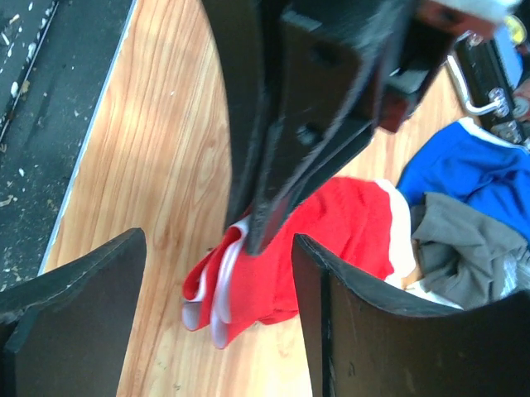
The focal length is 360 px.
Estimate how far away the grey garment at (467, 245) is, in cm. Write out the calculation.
Actual size ≈ 8.4 cm
Endpoints: (441, 295), (484, 214)
Size in the image = sqrt((484 - 441)^2 + (295 - 214)^2) = 92 px
Distance from the camera = focal length * actual size / size in the image = 360 * 8.4 / 92 = 32.9 cm
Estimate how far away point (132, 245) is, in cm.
13.0
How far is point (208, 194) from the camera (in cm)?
23.2
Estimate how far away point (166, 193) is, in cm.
21.6
